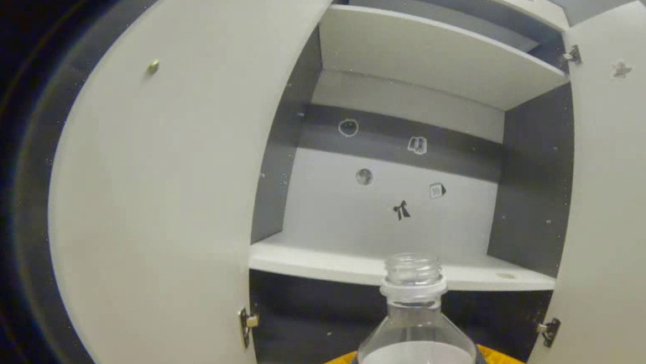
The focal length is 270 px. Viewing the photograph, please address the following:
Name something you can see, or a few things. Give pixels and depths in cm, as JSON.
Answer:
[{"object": "cabinet", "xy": [408, 162], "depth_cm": 57.2}]

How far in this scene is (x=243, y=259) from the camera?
31.0 cm

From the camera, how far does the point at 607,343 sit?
0.129 meters

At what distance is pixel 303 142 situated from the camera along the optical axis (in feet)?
1.939

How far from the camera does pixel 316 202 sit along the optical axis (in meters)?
0.578

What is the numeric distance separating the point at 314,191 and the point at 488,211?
0.418m

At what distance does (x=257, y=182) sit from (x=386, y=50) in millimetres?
392

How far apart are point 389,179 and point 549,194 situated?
339mm

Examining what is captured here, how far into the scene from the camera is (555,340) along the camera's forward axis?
22.6cm

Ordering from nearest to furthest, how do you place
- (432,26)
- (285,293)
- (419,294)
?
1. (419,294)
2. (432,26)
3. (285,293)

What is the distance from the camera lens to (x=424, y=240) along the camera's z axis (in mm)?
555

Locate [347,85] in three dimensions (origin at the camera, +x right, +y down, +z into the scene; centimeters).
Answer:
(4.3, -25.8, 59.7)

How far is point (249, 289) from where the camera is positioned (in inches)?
13.11

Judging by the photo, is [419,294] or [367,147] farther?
[367,147]

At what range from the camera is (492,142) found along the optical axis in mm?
563

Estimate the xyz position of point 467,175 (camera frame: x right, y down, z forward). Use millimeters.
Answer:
(334, -25, 561)

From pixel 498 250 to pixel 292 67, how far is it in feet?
1.940

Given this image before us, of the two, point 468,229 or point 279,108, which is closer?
point 279,108
